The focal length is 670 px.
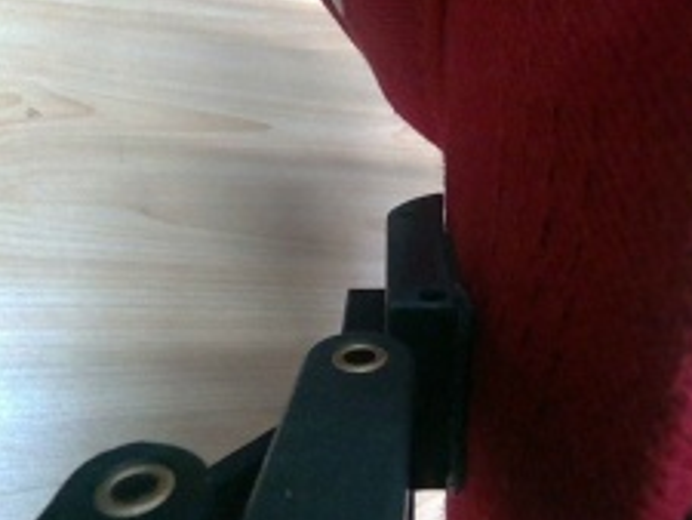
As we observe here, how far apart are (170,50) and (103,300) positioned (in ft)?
0.441

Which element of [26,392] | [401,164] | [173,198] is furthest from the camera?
[401,164]

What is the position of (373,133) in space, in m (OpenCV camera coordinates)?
(0.014, -0.061, 0.319)

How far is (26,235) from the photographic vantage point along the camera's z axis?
8.94 inches

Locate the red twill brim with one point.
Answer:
(610, 216)

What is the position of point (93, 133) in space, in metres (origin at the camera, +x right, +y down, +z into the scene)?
(-0.096, -0.048, 0.261)

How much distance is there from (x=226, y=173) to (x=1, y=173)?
3.09 inches

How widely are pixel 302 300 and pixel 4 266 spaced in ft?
0.320

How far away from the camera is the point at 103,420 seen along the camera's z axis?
0.662ft

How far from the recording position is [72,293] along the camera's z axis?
22.1cm

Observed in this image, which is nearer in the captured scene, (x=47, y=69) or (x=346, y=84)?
(x=47, y=69)

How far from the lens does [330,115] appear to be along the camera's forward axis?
31.6cm

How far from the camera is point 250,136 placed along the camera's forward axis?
28.9 centimetres

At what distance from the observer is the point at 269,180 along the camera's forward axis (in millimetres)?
279

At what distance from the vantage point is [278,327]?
0.239m

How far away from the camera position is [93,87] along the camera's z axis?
27.5cm

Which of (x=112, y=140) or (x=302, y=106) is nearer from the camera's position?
(x=112, y=140)

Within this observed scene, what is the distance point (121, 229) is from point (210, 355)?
5.7 cm
